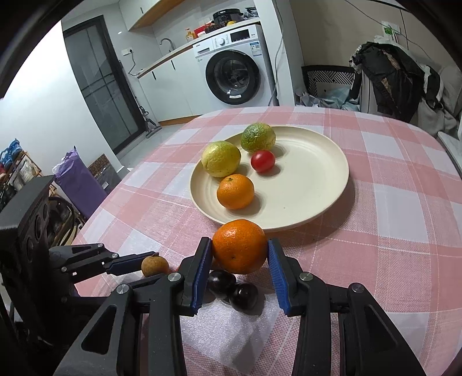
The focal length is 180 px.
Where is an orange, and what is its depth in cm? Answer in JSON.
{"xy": [239, 243], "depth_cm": 11.2}
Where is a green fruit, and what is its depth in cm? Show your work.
Location: (220, 159)
Edges: (207, 172), (234, 145)
Span in the image = sqrt((234 - 207)^2 + (172 - 145)^2) = 38 px
Physical span: about 5.3 cm
Distance from the camera = focal length * physical span / span in the image = 180 * 5.3 / 38 = 25.1 cm
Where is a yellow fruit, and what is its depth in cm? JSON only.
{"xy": [153, 265], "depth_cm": 15.6}
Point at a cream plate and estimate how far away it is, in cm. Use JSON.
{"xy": [308, 178], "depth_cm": 21.6}
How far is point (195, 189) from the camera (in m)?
0.227
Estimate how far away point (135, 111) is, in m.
2.337
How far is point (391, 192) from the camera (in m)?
0.167
